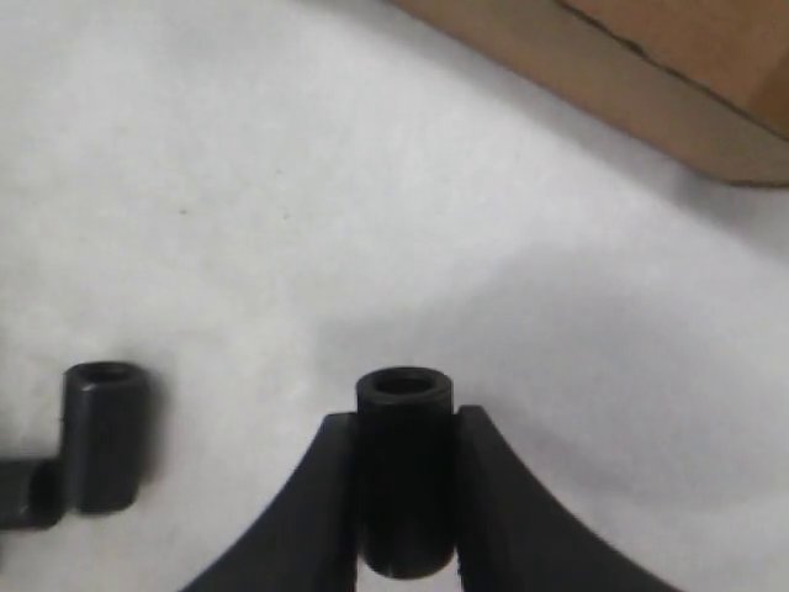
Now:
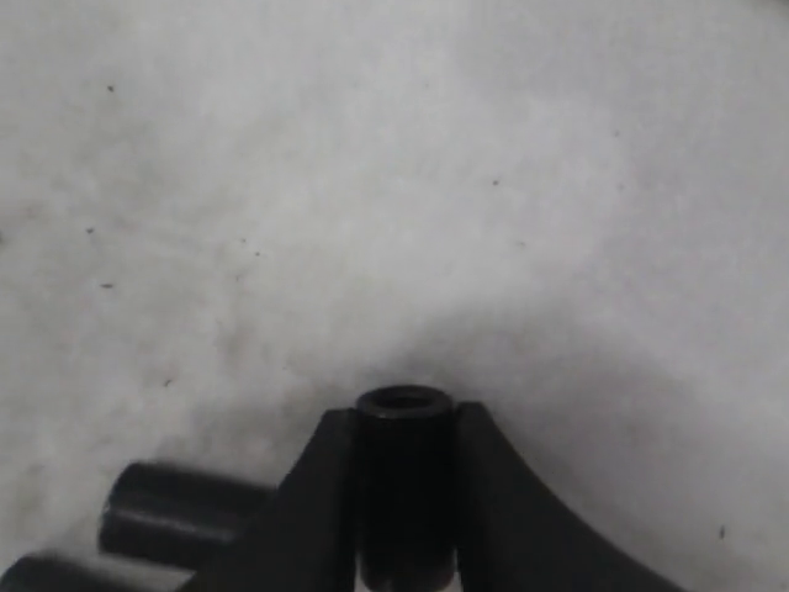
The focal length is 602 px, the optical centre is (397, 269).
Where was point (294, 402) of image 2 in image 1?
[148, 335]
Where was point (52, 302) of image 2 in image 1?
[0, 272]
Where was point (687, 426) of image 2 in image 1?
[414, 346]
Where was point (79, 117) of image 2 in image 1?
[10, 156]
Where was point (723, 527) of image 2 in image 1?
hidden
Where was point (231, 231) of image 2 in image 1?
[101, 222]
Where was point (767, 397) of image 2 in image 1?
[469, 324]
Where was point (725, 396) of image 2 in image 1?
[438, 324]
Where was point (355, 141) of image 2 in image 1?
[173, 159]
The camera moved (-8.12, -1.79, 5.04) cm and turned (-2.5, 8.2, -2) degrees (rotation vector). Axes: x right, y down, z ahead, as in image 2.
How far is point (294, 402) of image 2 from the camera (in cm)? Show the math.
Same point in image 1: (148, 335)
Lens distortion: small
Without the rotation = (148, 335) rotated by (2.5, -8.2, 2) degrees = (39, 301)
Parallax in x = 39 − 294 = -255 px
Pixels from centre = 39 − 397 = -358 px
Depth = (focal length × move right − pixels from centre × move ahead) / parallax = (602 × (-8.12) − (-358) × 5.04) / (-255) = (-4888.24 − (-1804.32)) / (-255) = -3083.92 / (-255) = 12.1 cm
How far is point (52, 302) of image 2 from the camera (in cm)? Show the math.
Same point in image 1: (0, 272)
Lens distortion: small
Without the rotation = (0, 272) rotated by (2.5, -8.2, 2) degrees = (-138, 227)
Parallax in x = -138 − 52 = -190 px
Pixels from centre = -138 − 397 = -535 px
Depth = (focal length × move right − pixels from centre × move ahead) / parallax = (602 × (-8.12) − (-535) × 5.04) / (-190) = (-4888.24 − (-2696.4)) / (-190) = -2191.84 / (-190) = 11.5 cm
